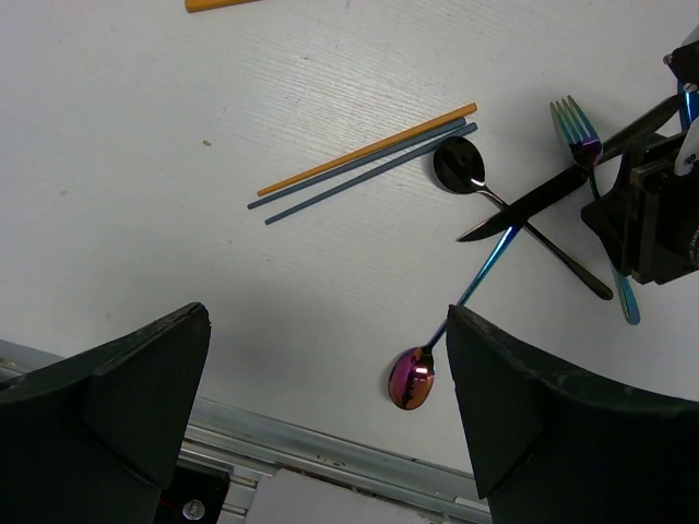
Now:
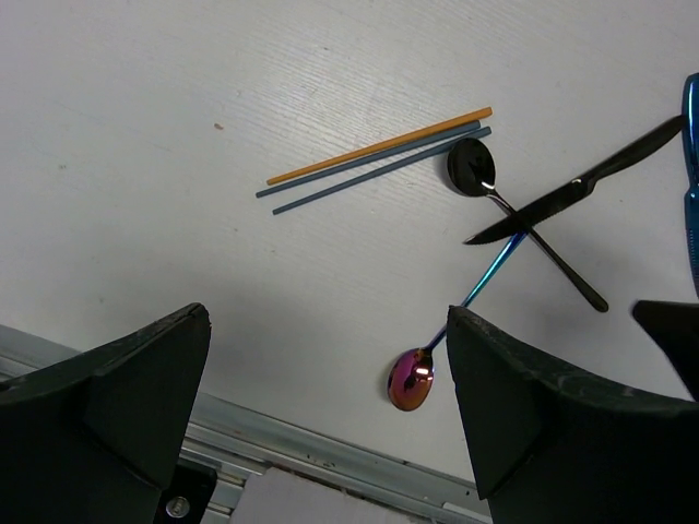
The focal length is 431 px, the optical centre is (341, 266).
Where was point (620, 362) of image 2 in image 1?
[628, 351]
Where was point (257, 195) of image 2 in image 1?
[248, 207]
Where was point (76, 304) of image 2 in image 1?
[86, 321]
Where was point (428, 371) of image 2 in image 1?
[428, 370]
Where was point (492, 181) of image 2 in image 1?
[481, 177]
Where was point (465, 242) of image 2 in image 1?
[459, 240]
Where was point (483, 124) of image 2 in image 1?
[468, 121]
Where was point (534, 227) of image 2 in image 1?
[529, 220]
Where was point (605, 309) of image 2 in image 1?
[610, 296]
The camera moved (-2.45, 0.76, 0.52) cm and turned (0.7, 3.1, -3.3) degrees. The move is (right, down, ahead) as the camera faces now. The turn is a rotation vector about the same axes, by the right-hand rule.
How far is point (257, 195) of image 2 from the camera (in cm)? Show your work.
In image 1: (248, 207)
Lens distortion: small
Corrected for the turn = (248, 207) rotated by (-0.7, -3.1, 3.3) degrees = (227, 206)
Disparity in x = 227 - 257 = -30 px
Pixels from centre = 227 - 341 = -114 px
Depth = (focal length * move right - pixels from centre * move ahead) / disparity = (431 * (-2.45) - (-114) * 0.52) / (-30) = (-1055.95 - (-59.28)) / (-30) = -996.67 / (-30) = 33.2 cm
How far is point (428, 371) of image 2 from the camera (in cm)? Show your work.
In image 1: (428, 370)
Lens distortion: small
Corrected for the turn = (428, 370) rotated by (-0.7, -3.1, 3.3) degrees = (398, 379)
Disparity in x = 398 - 428 = -30 px
Pixels from centre = 398 - 341 = 57 px
Depth = (focal length * move right - pixels from centre * move ahead) / disparity = (431 * (-2.45) - 57 * 0.52) / (-30) = (-1055.95 - 29.64) / (-30) = -1085.59 / (-30) = 36.2 cm
